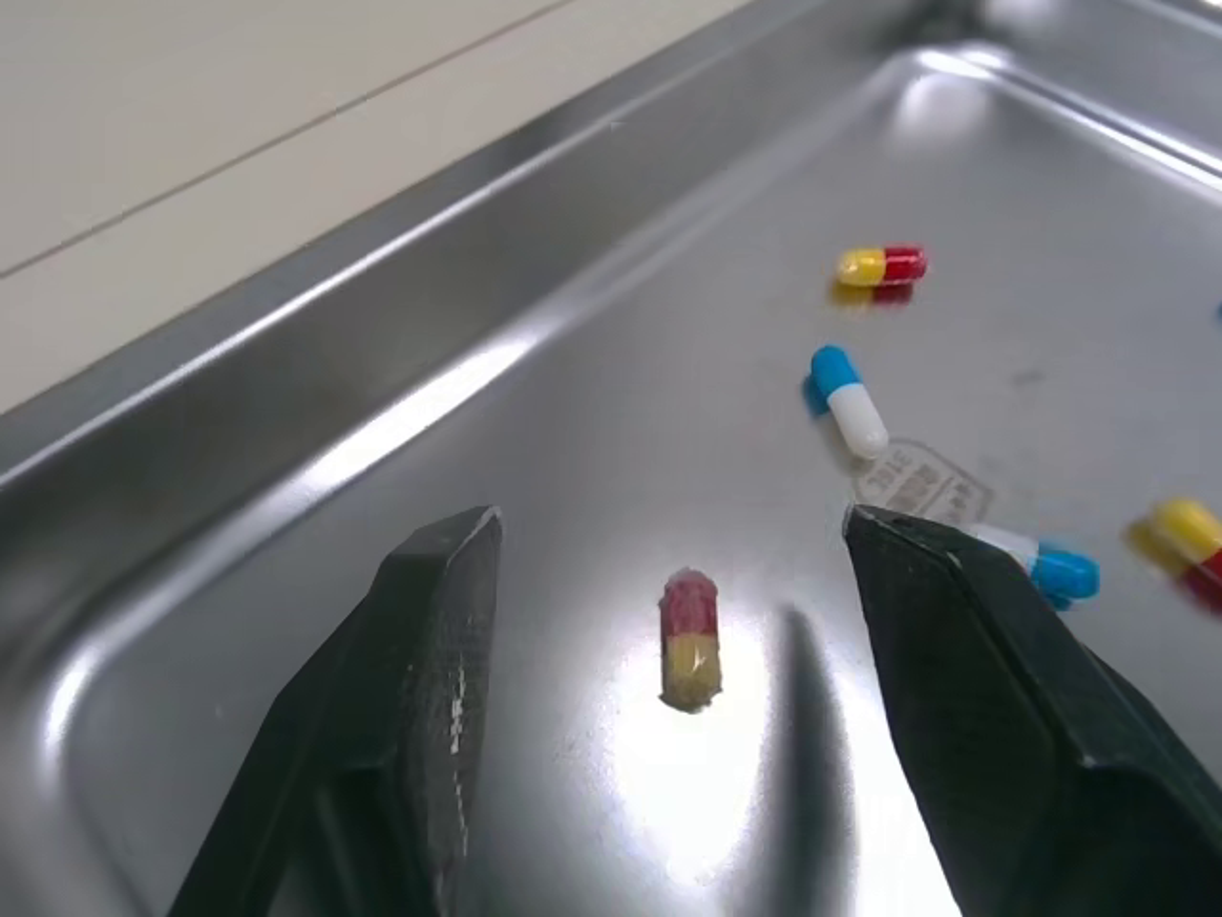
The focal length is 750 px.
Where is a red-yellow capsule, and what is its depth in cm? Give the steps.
Location: (688, 637)
Endpoints: (688, 570), (691, 711)
Span in pixels = sqrt((691 - 688)^2 + (711 - 570)^2) = 141 px
Physical span: about 2.2 cm
Depth = focal length * physical span / span in pixels = 750 * 2.2 / 141 = 11.7 cm
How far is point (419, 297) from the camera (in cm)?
13.6
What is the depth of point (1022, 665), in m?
0.064
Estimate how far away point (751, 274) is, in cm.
16.3
